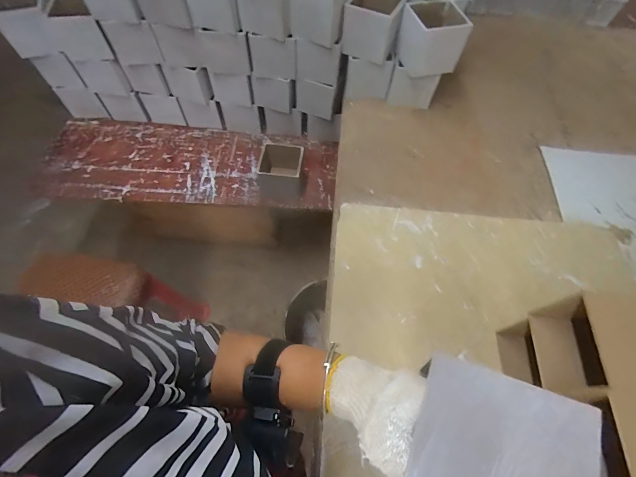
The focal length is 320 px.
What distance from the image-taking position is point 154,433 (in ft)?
0.611

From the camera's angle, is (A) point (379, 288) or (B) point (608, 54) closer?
(A) point (379, 288)

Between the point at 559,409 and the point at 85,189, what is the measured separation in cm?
113.9

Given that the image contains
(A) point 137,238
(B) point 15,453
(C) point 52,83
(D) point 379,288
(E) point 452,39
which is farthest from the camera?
(A) point 137,238

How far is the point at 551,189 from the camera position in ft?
2.467

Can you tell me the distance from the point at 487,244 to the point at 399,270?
200mm

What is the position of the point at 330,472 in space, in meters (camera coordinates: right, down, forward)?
(0.019, 0.350, 0.477)

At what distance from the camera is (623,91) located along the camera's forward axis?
1202mm

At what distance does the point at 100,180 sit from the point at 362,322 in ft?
2.941

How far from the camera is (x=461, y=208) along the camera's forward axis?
0.763 m

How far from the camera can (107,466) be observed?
0.523 ft

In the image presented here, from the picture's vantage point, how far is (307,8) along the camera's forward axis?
710 mm

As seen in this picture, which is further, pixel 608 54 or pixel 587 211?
pixel 608 54

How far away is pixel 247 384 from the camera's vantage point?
0.299 m

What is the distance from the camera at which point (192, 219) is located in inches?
49.58

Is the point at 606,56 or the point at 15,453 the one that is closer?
the point at 15,453

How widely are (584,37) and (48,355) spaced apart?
64.52 inches

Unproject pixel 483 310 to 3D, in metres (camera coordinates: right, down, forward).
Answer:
(0.313, 0.136, 0.603)

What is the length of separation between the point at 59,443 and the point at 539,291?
0.717 metres

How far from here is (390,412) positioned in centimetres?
23.7

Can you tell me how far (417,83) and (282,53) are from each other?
35.6 centimetres

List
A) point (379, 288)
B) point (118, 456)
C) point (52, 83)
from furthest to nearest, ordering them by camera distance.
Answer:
1. point (52, 83)
2. point (379, 288)
3. point (118, 456)

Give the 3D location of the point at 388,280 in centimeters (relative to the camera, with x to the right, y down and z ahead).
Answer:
(14.0, 8.2, 63.2)
